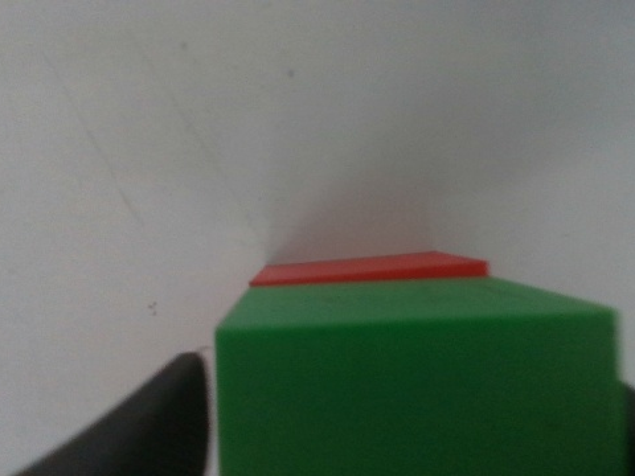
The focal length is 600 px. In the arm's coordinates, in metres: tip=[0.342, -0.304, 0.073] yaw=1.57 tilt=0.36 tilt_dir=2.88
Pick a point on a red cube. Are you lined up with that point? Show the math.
Red cube: pixel (373, 270)
Going straight down, the gripper lands at: (378, 384)
Gap right in the image ≈ 0.004 m
Gap up in the image ≈ 0.020 m
Image right, in the arm's axes = (cos(yaw), sin(yaw)) = (cos(1.57), sin(1.57)) = (0.001, 1.000)
Image up, in the arm's axes = (-sin(yaw), cos(yaw)) = (-1.000, 0.001)
Move = gap right × image right + gap up × image up = 0.004 × (0.001, 1.000) + 0.020 × (-1.000, 0.001) = (-0.020, 0.004) m
Target = tip + move = (0.342, -0.304) + (-0.020, 0.004) = (0.322, -0.300) m
Distance to move = √((-0.020)² + 0.004²) = 0.02040 m
Lined up (within 0.02 m)? 0.02040 ≥ 0.02, so no
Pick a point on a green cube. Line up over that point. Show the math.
Green cube: pixel (420, 384)
Going straight down, the gripper lands at: (378, 384)
Gap right in the image ≈ -0.001 m
Gap up in the image ≈ 0.013 m
Image right, in the arm's axes = (cos(yaw), sin(yaw)) = (cos(1.57), sin(1.57)) = (0.001, 1.000)
Image up, in the arm's axes = (-sin(yaw), cos(yaw)) = (-1.000, 0.001)
Move = gap right × image right + gap up × image up = -0.001 × (0.001, 1.000) + 0.013 × (-1.000, 0.001) = (-0.013, -0.001) m
Target = tip + move = (0.342, -0.304) + (-0.013, -0.001) = (0.329, -0.305) m
Distance to move = √((-0.013)² + (-0.001)²) = 0.013 m
Lined up before moving (within 0.02 m)? 0.013 < 0.02, so yes
